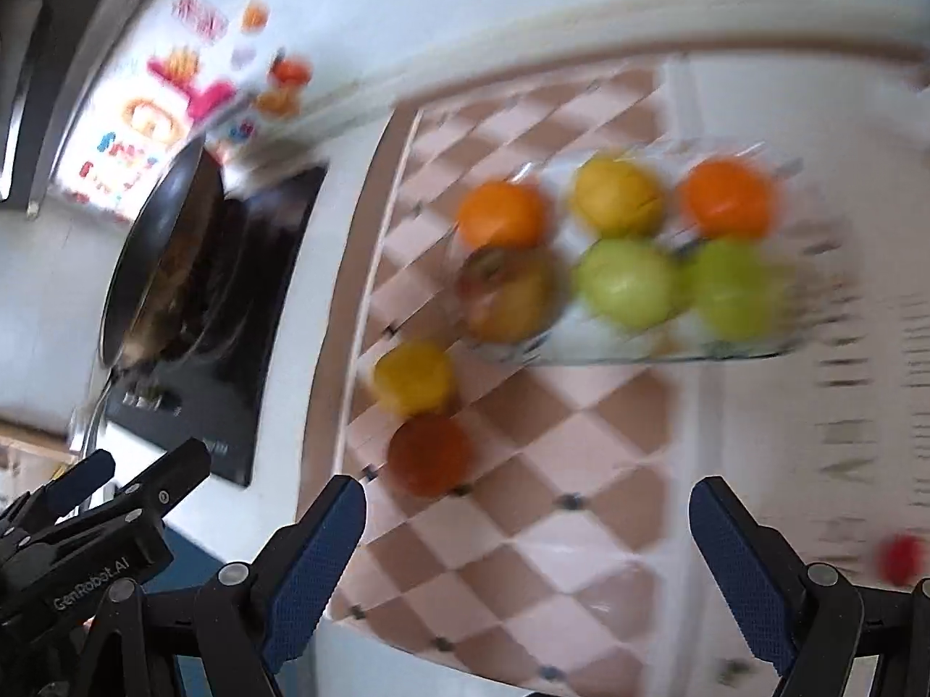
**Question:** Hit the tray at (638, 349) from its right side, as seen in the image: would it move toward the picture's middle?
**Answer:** yes

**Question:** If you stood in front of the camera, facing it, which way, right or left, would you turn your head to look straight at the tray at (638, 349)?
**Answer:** left

